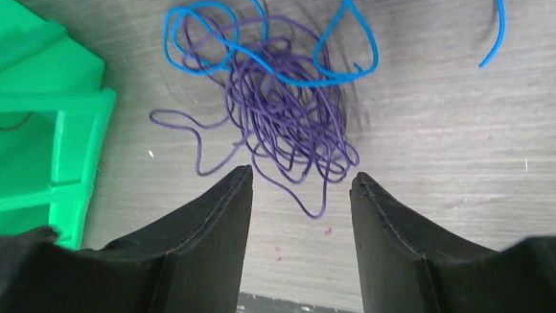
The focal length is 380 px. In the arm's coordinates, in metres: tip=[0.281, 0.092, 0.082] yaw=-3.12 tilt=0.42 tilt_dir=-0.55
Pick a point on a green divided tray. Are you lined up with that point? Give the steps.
Green divided tray: pixel (49, 181)
Where the gripper would land: (346, 92)
Offset right in the picture ≈ -0.207 m
Offset up in the picture ≈ -0.094 m
Picture right, in the arm's axes = (cos(yaw), sin(yaw)) = (cos(-3.12), sin(-3.12)) = (-1.000, -0.022)
Picture up, in the arm's axes = (-sin(yaw), cos(yaw)) = (0.022, -1.000)
Move = offset right * picture right + offset up * picture up = -0.207 * (-1.000, -0.022) + (-0.094) * (0.022, -1.000) = (0.205, 0.099) m
New position = tip + move = (0.281, 0.092) + (0.205, 0.099) = (0.486, 0.191) m
Length of the move = sqrt(0.205^2 + 0.099^2) = 0.228 m
Lined up (within 0.02 m)? 0.228 >= 0.02, so no
